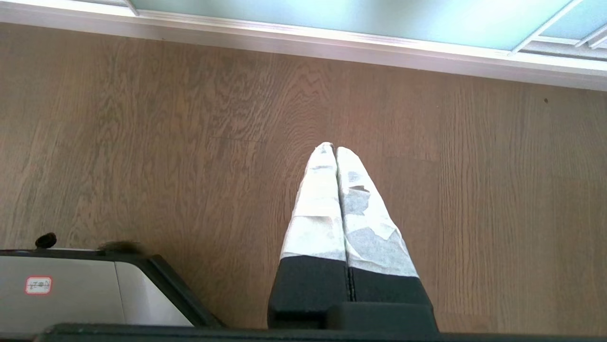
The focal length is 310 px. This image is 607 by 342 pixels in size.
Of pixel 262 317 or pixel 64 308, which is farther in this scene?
pixel 262 317

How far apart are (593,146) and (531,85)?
208 mm

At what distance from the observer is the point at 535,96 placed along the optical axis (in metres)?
0.749

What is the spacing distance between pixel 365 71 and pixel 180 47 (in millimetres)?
455

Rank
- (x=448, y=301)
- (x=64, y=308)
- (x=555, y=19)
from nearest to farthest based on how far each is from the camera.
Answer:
1. (x=64, y=308)
2. (x=555, y=19)
3. (x=448, y=301)

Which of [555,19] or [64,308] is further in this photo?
[555,19]

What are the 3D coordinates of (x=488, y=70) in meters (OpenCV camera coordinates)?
(0.437, -0.244, 0.719)

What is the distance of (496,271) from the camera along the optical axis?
0.683 meters

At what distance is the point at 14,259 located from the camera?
1.287 ft

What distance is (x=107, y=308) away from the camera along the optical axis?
398 mm

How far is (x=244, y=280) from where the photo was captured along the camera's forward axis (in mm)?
655

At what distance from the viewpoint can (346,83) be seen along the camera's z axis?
0.735m

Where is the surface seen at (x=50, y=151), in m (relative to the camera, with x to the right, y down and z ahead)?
(-0.582, -0.047, 0.681)

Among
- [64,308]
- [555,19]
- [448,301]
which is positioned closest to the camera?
[64,308]

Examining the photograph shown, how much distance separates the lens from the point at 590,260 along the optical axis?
2.282ft

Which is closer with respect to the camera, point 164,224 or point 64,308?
point 64,308

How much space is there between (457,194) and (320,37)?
0.478m

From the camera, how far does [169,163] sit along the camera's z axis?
27.09 inches

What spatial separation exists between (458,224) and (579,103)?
445 mm

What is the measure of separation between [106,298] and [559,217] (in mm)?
920

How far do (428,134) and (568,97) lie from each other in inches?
14.89

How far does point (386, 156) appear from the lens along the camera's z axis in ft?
2.340

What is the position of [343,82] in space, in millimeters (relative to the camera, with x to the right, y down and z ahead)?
(91, -217, 735)
